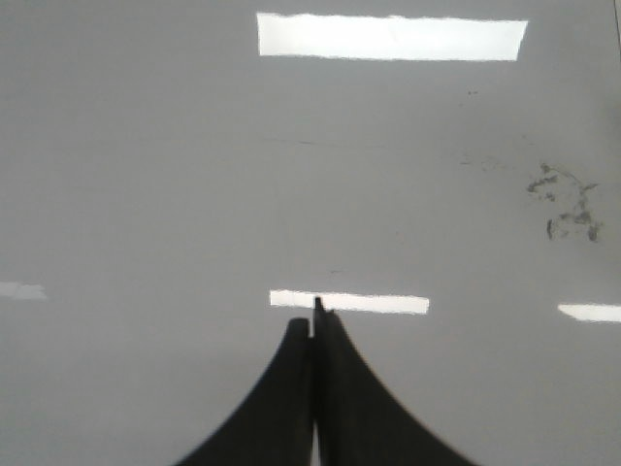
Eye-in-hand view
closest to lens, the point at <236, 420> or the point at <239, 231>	the point at <236, 420>
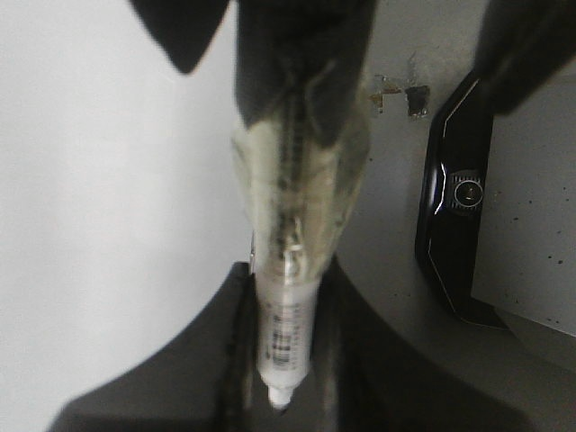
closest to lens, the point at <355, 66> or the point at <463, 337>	the point at <355, 66>
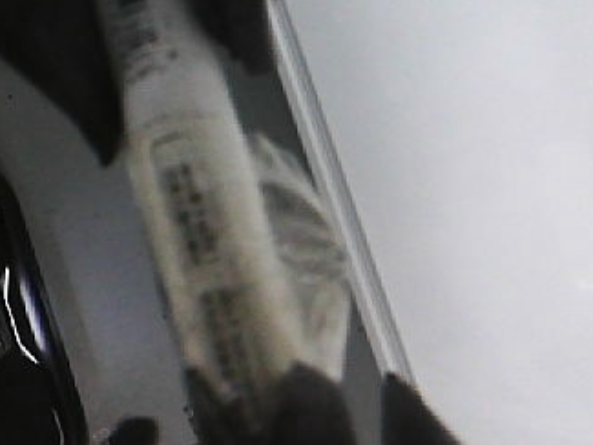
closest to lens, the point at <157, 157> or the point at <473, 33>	the point at <157, 157>
